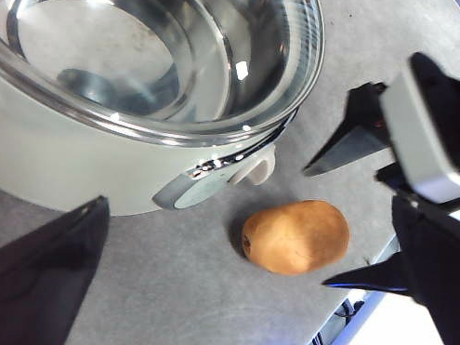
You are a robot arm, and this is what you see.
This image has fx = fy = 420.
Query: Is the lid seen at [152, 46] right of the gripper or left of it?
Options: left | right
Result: left
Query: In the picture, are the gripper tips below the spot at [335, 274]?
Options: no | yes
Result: no
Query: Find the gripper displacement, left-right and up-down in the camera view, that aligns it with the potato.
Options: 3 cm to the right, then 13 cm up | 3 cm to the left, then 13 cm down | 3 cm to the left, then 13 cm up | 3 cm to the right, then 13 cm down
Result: 3 cm to the right, then 13 cm down
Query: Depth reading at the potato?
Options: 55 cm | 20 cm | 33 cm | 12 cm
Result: 33 cm
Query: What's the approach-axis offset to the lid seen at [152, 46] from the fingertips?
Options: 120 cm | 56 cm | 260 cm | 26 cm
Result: 26 cm
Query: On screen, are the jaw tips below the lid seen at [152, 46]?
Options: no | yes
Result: yes
